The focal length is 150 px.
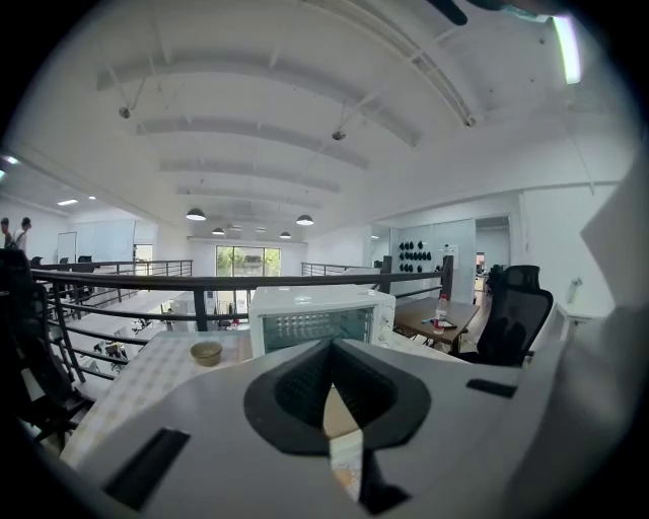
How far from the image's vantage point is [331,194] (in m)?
5.045

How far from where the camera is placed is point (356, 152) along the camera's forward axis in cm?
312.9

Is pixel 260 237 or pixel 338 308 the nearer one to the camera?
pixel 338 308

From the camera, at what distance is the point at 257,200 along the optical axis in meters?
4.794

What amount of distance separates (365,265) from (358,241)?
731 millimetres

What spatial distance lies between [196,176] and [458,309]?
19.997 feet

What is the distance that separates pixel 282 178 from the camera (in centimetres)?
403.6

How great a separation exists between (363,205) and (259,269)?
4.565 metres

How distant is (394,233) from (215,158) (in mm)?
5772

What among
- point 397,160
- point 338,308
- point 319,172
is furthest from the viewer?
point 319,172

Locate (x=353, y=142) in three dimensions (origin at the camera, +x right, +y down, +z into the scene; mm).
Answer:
(574, -2576, 2792)

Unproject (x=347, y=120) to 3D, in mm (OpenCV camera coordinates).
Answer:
(278, -1920, 1627)

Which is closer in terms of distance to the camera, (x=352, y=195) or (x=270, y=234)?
(x=352, y=195)

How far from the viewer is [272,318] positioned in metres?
0.554

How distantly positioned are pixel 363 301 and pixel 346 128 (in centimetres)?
333.2

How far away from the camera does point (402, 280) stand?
1432mm

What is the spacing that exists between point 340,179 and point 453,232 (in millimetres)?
3595

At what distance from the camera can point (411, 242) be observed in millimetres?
4579

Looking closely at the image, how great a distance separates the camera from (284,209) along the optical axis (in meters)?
5.815

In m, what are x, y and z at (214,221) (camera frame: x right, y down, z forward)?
(-4.645, -1.661, 5.408)

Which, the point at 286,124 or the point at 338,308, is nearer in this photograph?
the point at 338,308

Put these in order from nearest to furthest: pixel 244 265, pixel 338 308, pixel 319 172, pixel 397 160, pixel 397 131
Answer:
1. pixel 338 308
2. pixel 397 131
3. pixel 397 160
4. pixel 319 172
5. pixel 244 265

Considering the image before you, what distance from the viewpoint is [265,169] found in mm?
3738
